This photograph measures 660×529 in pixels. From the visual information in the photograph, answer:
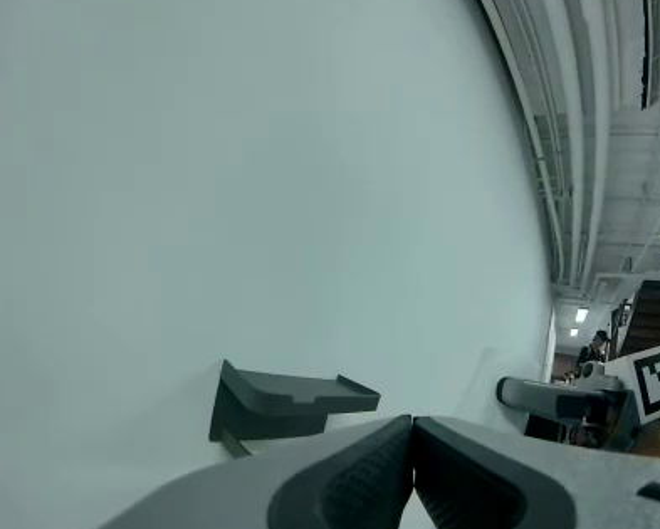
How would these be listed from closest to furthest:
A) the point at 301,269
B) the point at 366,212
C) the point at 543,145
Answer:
the point at 301,269 < the point at 366,212 < the point at 543,145

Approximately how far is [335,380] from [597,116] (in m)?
1.707

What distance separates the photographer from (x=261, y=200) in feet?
0.983

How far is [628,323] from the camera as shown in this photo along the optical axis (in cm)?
203.7

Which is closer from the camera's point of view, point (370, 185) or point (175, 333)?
point (175, 333)

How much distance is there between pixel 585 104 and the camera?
842 millimetres

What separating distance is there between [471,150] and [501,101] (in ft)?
2.018

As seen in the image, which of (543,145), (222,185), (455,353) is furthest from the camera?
(543,145)

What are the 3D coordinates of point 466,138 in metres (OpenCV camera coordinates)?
(0.381, -0.394, 0.654)

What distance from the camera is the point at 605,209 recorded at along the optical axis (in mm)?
1479

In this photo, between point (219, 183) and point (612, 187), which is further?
point (612, 187)

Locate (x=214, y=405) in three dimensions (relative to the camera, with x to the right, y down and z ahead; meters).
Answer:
(-0.135, 0.148, 0.256)

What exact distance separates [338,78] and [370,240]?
0.262m

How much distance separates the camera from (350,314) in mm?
384

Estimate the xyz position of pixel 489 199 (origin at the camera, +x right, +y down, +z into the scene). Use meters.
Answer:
(0.558, -0.256, 0.788)

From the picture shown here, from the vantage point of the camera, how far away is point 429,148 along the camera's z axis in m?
0.521

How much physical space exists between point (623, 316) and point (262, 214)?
5.279 meters

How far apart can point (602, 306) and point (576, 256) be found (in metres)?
2.425

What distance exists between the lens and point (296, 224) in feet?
1.079

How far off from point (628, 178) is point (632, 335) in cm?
290.3

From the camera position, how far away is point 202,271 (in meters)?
0.261

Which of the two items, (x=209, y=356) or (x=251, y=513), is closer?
(x=251, y=513)

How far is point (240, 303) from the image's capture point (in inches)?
11.20
